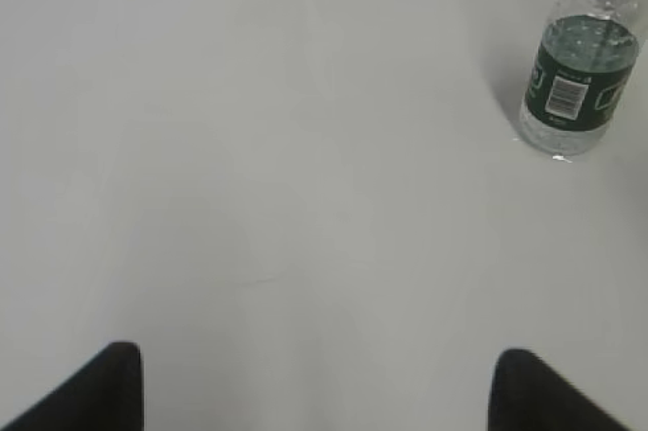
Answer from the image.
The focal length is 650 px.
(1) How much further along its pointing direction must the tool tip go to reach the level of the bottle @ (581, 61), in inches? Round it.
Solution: ~13in.
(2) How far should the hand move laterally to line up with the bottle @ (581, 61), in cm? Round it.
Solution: 17cm right.
